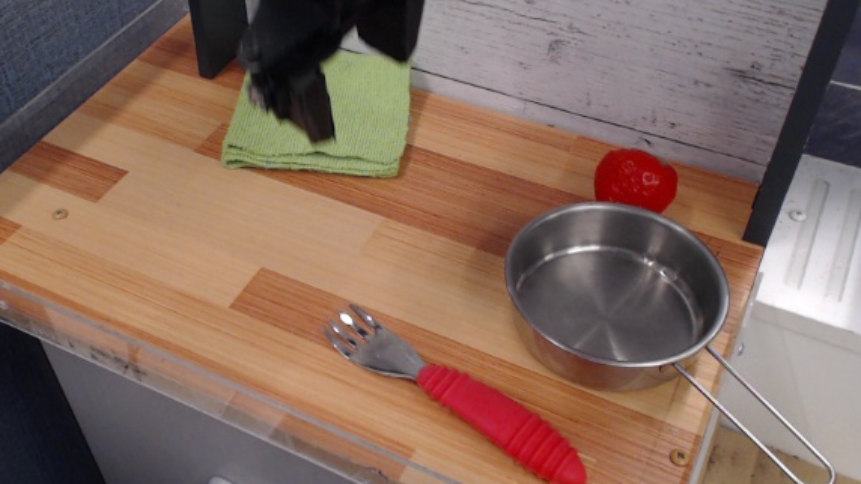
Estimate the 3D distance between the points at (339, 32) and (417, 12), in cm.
4.4
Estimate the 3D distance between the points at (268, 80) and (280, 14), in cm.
2.5
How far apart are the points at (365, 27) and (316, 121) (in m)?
0.07
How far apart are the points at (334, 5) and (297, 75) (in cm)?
3.0
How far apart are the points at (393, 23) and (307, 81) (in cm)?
6.7
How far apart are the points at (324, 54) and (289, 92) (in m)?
0.02
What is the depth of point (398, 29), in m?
0.40
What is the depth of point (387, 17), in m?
0.39
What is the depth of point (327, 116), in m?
0.38
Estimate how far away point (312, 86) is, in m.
0.35
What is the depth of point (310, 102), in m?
0.36
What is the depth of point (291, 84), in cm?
34.7
